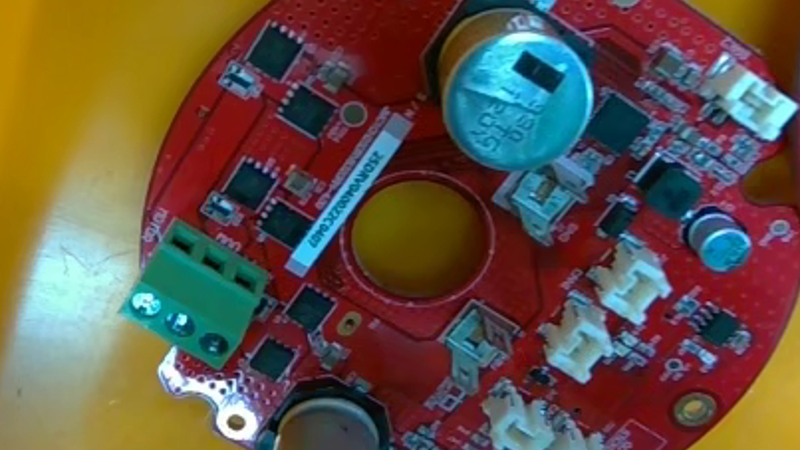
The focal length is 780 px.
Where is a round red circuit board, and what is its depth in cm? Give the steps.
Pixel: (364, 62)
Edges: (191, 92), (774, 345)
Span in the image = sqrt((774 - 191)^2 + (345 - 92)^2) = 636 px
Physical span: about 9.1 cm
Depth = focal length * physical span / span in the image = 780 * 9.1 / 636 = 11.2 cm
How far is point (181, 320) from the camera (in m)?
0.101
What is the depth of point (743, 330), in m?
0.111
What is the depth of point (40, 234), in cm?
11.4
